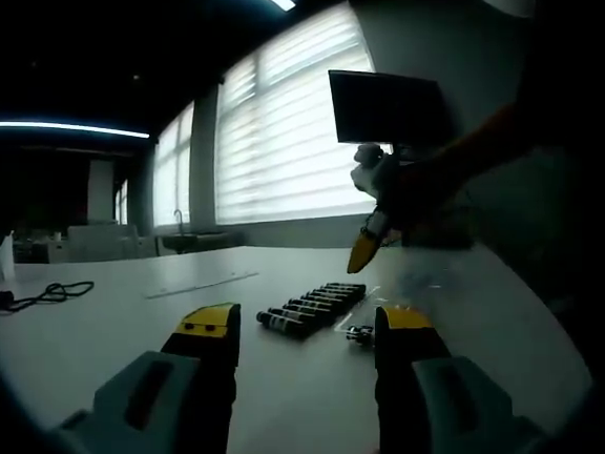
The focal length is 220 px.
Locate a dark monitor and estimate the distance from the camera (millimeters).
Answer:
(386, 106), 793 millimeters

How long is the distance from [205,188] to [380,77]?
1.98 metres

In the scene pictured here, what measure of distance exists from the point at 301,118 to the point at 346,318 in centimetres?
147.2

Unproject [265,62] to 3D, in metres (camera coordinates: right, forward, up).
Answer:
(-0.343, 1.607, 1.511)

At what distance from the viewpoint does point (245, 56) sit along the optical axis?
1.77 metres

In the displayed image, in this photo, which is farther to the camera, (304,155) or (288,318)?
(304,155)

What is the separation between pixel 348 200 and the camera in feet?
4.23

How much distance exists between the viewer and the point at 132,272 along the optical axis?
2.068 feet

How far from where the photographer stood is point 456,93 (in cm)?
75.3

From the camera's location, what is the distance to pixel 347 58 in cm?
117.5

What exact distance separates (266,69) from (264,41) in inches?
17.36

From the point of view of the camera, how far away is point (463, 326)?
6.63 inches

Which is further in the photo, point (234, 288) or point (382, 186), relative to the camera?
point (234, 288)

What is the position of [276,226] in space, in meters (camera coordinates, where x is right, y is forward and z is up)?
(-0.190, 1.632, 0.004)

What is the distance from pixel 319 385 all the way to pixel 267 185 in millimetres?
1613

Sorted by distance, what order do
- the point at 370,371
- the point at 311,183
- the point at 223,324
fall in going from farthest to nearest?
the point at 311,183 → the point at 370,371 → the point at 223,324

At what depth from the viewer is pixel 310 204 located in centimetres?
144.9

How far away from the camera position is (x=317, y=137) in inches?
54.00

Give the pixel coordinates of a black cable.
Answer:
(34, 297)
